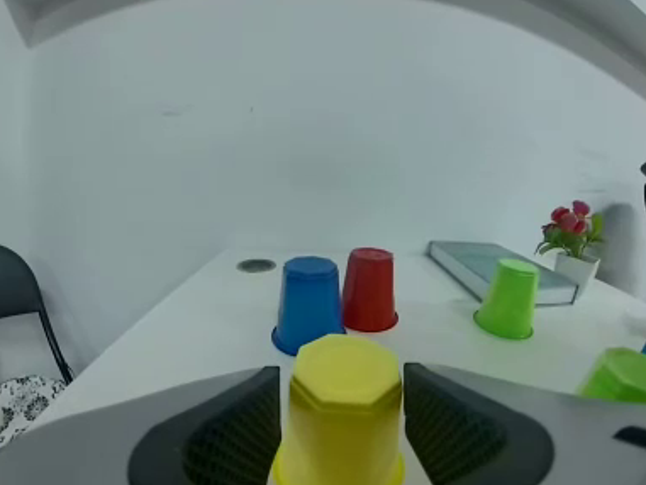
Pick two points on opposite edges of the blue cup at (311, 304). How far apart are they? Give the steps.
True size: about 5.2 cm
Edge pixels: (280, 308), (339, 301)
Size in the image = sqrt((339 - 280)^2 + (308 - 301)^2) = 59 px
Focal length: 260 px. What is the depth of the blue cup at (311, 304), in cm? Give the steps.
Depth = focal length * true size / size in the image = 260 * 5.2 / 59 = 22.9 cm
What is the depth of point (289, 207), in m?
0.507
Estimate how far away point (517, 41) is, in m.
0.438
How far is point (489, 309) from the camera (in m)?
0.263
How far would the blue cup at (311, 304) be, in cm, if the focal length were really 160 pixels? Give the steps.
Depth = focal length * true size / size in the image = 160 * 5.2 / 59 = 14.1 cm
